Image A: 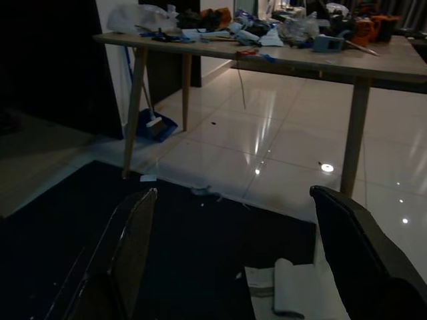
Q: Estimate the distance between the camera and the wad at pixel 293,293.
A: It's about 0.891m away.
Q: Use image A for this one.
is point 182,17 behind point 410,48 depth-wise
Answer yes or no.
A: Yes.
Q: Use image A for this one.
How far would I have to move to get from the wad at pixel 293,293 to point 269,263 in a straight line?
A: roughly 0.142m
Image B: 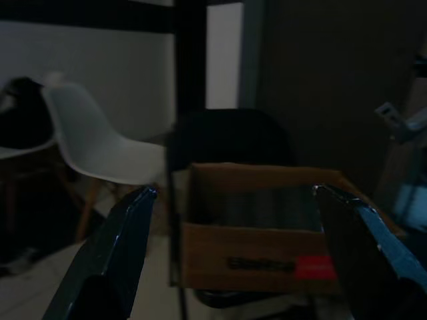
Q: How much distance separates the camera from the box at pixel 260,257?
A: I'd estimate 0.575m.
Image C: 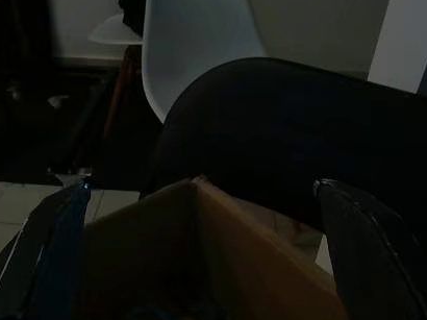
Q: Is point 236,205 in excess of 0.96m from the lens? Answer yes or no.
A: No.
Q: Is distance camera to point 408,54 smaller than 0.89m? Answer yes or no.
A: Yes.
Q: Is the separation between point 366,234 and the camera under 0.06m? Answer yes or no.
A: No.
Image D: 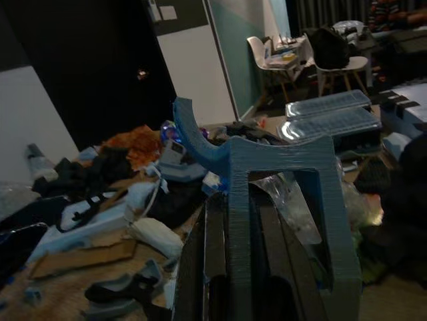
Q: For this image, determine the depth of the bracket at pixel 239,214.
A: I'd say 0.085m.
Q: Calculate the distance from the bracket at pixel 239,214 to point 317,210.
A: Just about 0.027m.
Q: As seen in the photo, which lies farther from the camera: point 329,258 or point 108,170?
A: Point 108,170 is the farther one.
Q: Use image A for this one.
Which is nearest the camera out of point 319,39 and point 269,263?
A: Point 319,39 is the nearer one.
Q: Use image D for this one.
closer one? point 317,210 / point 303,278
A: Going with point 303,278.
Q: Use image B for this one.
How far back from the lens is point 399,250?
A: 0.070m, roughly.
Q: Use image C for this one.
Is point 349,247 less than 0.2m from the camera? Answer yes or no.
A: Yes.
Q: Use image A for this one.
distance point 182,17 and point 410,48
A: I get 0.849m.
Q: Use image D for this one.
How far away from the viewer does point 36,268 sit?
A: About 0.372m from the camera.
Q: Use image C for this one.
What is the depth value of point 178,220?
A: It's about 0.564m away.
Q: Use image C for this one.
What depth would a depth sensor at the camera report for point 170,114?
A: 0.561m.
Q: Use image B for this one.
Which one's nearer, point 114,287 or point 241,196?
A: Point 114,287 is closer.
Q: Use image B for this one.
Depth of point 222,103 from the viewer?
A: Somewhere near 1.029m.
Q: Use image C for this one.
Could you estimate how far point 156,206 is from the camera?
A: Roughly 0.525m.
